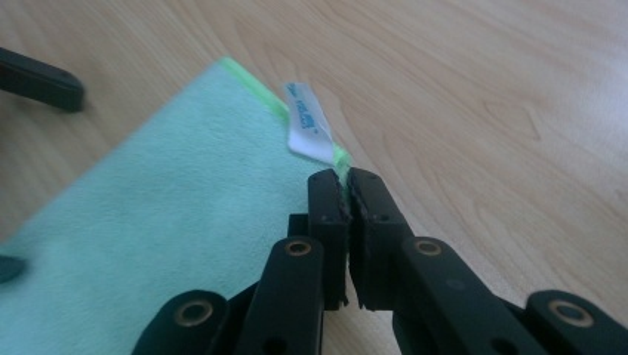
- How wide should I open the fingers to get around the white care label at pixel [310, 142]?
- 1.9 cm
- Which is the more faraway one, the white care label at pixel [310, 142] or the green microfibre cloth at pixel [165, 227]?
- the white care label
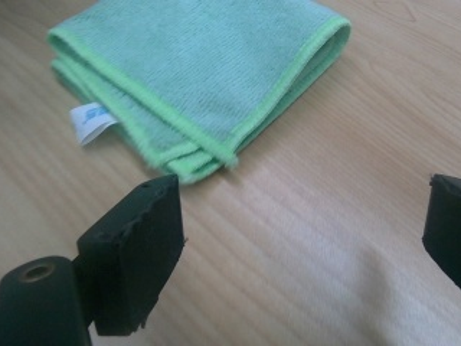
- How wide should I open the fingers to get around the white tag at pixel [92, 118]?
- 1.9 cm
